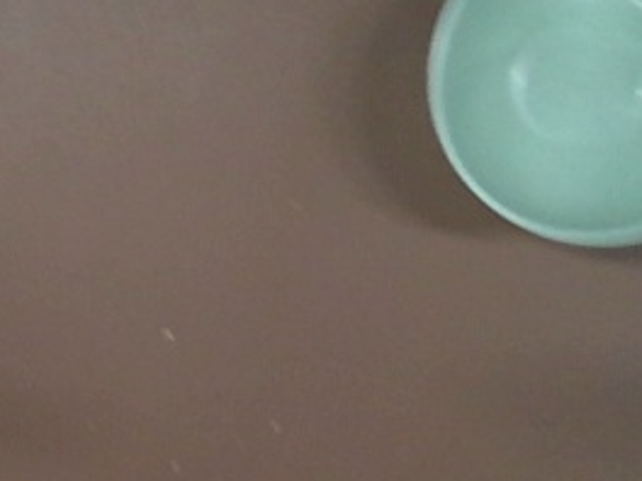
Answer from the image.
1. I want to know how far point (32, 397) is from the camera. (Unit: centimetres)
About 44.0 cm.
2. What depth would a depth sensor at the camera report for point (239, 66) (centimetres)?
About 42.1 cm.
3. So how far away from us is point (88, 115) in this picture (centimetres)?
About 42.7 cm.
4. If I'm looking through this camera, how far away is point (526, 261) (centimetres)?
About 41.9 cm.
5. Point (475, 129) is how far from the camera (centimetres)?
About 39.8 cm.
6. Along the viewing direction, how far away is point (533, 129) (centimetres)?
About 40.7 cm.
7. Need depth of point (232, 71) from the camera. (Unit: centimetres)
About 42.2 cm.
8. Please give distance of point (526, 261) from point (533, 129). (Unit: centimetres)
About 5.5 cm.
